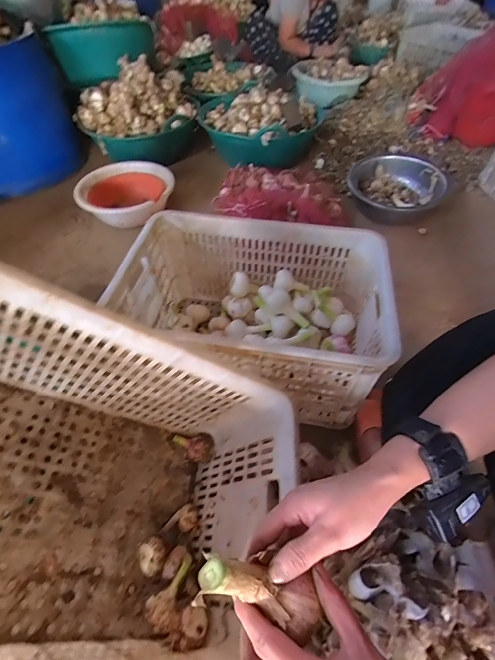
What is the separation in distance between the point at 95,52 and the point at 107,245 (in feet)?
2.639

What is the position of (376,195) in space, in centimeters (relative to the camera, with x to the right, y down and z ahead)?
(47.5, -49.5, 118.9)

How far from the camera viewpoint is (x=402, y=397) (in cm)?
59.4

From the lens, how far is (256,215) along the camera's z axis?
42.80 inches

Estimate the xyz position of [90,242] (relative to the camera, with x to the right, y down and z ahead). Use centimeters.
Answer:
(-54.8, -30.4, 112.8)

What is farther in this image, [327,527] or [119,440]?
[119,440]

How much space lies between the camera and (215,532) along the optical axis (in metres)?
0.544

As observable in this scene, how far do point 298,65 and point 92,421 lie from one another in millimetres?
2040

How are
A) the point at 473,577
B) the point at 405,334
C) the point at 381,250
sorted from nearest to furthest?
the point at 473,577 → the point at 381,250 → the point at 405,334

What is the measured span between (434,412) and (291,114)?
139.5 centimetres

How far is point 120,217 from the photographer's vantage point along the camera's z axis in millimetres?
1102

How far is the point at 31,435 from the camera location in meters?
0.523

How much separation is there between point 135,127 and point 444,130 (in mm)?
1559

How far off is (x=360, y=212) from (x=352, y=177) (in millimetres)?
161

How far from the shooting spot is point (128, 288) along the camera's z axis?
664 millimetres

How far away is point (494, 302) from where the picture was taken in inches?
47.54

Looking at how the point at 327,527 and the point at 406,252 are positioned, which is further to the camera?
the point at 406,252

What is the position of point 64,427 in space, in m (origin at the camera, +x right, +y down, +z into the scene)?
(-0.315, 0.167, 0.556)

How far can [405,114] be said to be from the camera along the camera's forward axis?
1.587m

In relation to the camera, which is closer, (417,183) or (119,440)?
(119,440)

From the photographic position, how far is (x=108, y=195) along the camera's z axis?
1191 mm

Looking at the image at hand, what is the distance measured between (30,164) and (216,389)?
1.424 m

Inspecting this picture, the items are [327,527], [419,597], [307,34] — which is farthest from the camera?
[307,34]
